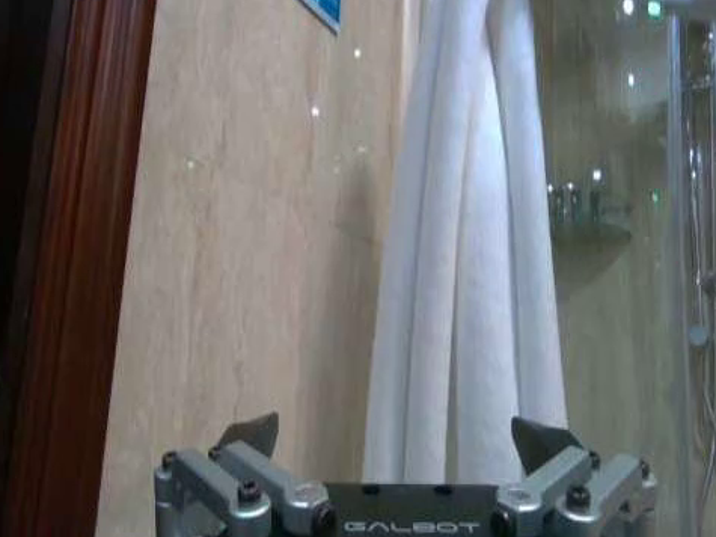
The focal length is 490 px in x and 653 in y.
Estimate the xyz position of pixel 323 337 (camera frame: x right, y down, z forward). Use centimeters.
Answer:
(-4.3, 6.7, 65.7)

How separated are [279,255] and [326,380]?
14.4cm

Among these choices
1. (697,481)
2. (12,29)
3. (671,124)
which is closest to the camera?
(12,29)

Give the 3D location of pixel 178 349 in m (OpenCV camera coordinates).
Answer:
(-0.176, 0.060, 0.494)

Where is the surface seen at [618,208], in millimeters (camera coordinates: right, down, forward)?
(378, -65, 689)

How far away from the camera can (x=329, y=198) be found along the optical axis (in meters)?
0.679

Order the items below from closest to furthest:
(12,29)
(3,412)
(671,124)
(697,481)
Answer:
1. (3,412)
2. (12,29)
3. (697,481)
4. (671,124)

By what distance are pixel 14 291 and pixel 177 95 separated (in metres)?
0.201

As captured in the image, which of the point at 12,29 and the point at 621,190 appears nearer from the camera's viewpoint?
the point at 12,29

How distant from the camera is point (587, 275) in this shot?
69.9 centimetres

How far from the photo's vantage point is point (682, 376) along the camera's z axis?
0.608 m

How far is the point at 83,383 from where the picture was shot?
0.406m

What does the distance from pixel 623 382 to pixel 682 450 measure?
89 millimetres

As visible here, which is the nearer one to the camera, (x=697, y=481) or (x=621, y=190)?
(x=697, y=481)

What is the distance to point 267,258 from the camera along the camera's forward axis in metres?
0.588

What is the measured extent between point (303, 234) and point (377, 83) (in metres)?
0.262

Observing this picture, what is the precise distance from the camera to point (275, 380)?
588 mm

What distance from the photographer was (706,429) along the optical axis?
587 mm

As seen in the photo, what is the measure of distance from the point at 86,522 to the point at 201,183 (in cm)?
25.8

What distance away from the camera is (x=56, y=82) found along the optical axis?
16.56 inches

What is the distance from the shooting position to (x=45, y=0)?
0.447m

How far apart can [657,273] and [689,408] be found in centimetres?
13.5

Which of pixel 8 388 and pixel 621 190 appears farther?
pixel 621 190
